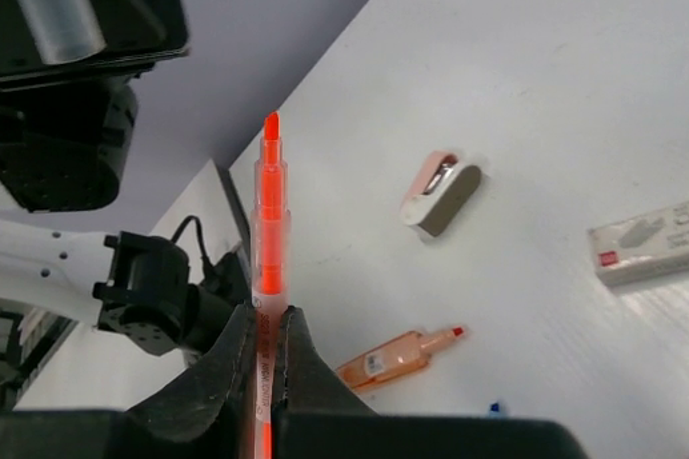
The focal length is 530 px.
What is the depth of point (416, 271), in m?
0.40
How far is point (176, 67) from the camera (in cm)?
64.0
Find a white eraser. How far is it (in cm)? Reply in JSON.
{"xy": [663, 242], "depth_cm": 26.7}
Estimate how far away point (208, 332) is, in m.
0.48
